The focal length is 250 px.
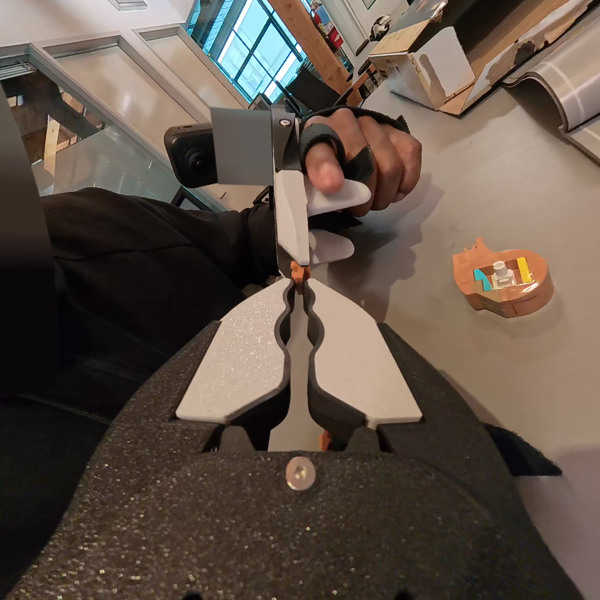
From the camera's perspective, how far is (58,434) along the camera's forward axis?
0.181 meters

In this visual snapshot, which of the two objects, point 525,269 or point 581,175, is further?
point 581,175

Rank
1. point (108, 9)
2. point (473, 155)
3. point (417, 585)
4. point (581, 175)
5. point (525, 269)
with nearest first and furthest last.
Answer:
1. point (417, 585)
2. point (525, 269)
3. point (581, 175)
4. point (473, 155)
5. point (108, 9)

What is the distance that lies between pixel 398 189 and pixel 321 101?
228.4 cm

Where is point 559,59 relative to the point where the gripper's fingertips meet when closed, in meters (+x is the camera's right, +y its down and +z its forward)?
(0.153, -0.132, 0.005)

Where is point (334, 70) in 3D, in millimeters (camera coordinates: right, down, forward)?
(317, -2130, 2333)

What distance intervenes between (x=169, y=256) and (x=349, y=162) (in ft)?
0.804

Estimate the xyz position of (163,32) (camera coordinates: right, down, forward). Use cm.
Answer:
(-159.9, -313.8, 295.2)

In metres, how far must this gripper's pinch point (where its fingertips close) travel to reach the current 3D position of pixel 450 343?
0.094

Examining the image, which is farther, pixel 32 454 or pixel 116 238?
pixel 116 238

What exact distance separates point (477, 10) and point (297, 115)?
2299 mm

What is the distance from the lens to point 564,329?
0.113m

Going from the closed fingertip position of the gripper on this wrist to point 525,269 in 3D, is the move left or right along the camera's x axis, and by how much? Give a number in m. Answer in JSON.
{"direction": "right", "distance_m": 0.110}

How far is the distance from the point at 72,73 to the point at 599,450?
11.051ft

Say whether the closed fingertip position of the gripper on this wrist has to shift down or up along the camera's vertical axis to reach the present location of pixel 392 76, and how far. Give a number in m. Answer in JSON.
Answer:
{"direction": "up", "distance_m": 0.353}

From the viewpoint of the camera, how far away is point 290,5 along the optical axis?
82.52 inches

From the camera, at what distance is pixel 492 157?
203 millimetres

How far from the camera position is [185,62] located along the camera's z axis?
10.148ft

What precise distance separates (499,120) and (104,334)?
0.403m

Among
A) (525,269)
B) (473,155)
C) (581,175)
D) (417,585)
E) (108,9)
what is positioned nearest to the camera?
(417,585)

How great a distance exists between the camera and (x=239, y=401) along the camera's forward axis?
0.220 feet

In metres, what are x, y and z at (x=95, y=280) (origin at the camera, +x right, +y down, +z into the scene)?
(-0.200, -0.019, 0.246)

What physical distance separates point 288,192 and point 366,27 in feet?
23.763

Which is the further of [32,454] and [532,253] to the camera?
[32,454]

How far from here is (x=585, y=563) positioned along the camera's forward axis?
0.257 feet

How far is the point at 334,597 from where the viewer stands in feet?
0.120

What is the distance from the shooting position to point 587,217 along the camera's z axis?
13.1 centimetres
